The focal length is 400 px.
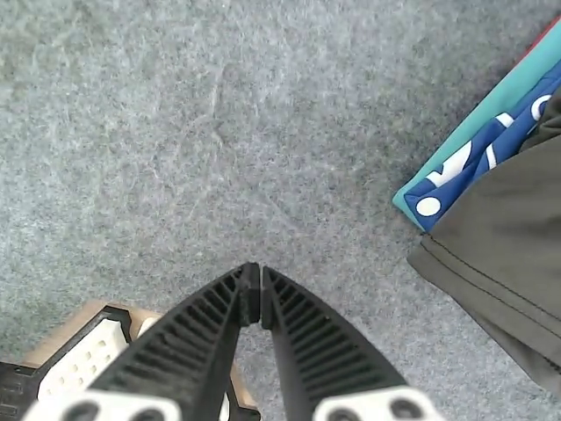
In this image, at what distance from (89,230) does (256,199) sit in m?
0.095

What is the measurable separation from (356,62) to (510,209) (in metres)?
0.107

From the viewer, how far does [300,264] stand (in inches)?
9.44

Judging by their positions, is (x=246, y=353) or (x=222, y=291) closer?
(x=222, y=291)

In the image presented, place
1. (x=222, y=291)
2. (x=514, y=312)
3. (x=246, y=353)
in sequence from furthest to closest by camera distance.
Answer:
1. (x=246, y=353)
2. (x=514, y=312)
3. (x=222, y=291)

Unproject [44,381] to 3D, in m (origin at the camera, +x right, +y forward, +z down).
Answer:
(-0.135, 0.227, 0.097)

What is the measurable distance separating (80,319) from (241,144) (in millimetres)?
140

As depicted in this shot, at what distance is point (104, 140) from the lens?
0.692 ft

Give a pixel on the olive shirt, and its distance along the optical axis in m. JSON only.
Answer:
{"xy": [499, 264], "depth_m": 0.189}

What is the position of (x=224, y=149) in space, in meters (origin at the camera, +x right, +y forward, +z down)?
(-0.031, 0.218, -0.033)

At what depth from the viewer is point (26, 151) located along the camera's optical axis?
20.8 centimetres

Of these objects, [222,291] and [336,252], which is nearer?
[222,291]

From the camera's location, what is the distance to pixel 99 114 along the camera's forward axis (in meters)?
0.208

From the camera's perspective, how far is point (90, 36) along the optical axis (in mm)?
198

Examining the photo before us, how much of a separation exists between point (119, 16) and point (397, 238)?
19.4cm

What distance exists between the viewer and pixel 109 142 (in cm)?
21.1

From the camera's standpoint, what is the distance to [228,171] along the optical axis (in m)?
0.222

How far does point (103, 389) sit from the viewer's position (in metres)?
0.076
